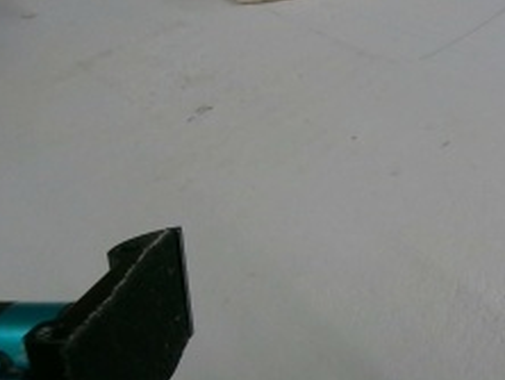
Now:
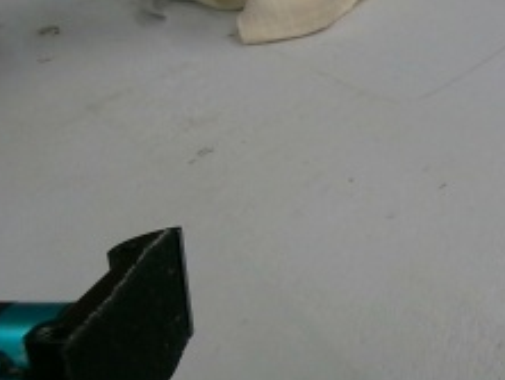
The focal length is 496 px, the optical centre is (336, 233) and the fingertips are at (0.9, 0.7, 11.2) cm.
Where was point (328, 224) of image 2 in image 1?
[332, 180]
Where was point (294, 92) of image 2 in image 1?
[292, 51]
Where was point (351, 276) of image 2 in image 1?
[356, 231]
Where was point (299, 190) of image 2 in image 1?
[300, 147]
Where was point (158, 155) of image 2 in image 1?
[154, 113]
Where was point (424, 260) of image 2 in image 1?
[429, 215]
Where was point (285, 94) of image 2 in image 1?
[283, 53]
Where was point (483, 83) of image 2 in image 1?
[483, 44]
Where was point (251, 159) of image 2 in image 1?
[251, 117]
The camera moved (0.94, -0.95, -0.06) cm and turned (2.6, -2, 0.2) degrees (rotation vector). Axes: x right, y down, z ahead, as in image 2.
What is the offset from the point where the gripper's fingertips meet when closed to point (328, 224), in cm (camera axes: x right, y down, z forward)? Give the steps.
Match in image 1: (332, 180)
Lens distortion: small
Corrected for the turn = (332, 180) rotated by (-2.6, 2, -0.2) degrees = (349, 203)
Parallax in x = 349 - 328 = 21 px
Pixels from centre = 349 - 336 = 13 px
Depth = (focal length * move right - pixels from centre * move ahead) / parallax = (496 * 0.94 - 13 * (-0.06)) / 21 = (466.24 - (-0.78)) / 21 = 467.02 / 21 = 22.2 cm
Right of the camera = (x - centre x) * depth / focal length = (328 - 336) * 22.2 / 496 = -0.4 cm
Down from the camera = (y - centre y) * depth / focal length = (224 - 233) * 22.2 / 496 = -0.4 cm
From the fingertips = (right, down, depth) - fingertips = (-0.4, -0.4, 22.2) - (0.9, 0.7, 11.2) = (-1.3, -1.1, 11.0) cm
Is that point where the fingertips would close? no
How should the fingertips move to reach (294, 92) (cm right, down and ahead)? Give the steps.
Match in image 1: (292, 51)
Lens distortion: small
Corrected for the turn = (292, 51) rotated by (-2.6, 2, -0.2) degrees = (309, 77)
Parallax in x = 309 - 294 = 15 px
Pixels from centre = 309 - 336 = -27 px
Depth = (focal length * move right - pixels from centre * move ahead) / parallax = (496 * 0.94 - (-27) * (-0.06)) / 15 = (466.24 - 1.62) / 15 = 464.62 / 15 = 31.0 cm
Right of the camera = (x - centre x) * depth / focal length = (294 - 336) * 31.0 / 496 = -2.6 cm
Down from the camera = (y - centre y) * depth / focal length = (92 - 233) * 31.0 / 496 = -8.8 cm
From the fingertips = (right, down, depth) - fingertips = (-2.6, -8.8, 31.0) - (0.9, 0.7, 11.2) = (-3.5, -9.5, 19.8) cm
Is that point where the fingertips would close? no
